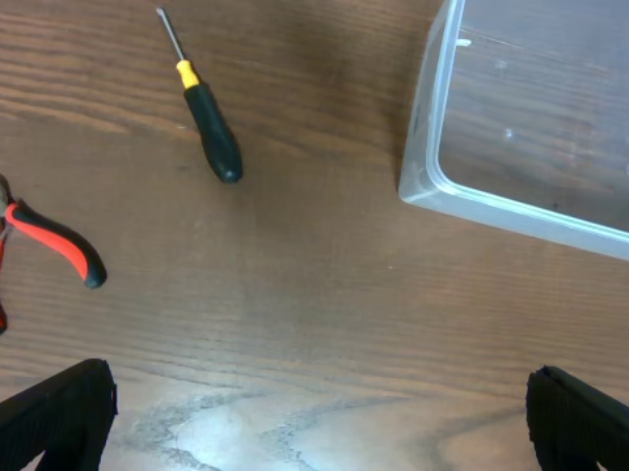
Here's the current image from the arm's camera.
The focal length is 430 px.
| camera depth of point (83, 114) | 32cm |
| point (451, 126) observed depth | 35cm |
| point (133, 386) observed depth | 30cm |
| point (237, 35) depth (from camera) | 34cm |
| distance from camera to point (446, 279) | 34cm |
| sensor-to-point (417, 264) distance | 34cm |
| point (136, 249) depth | 31cm |
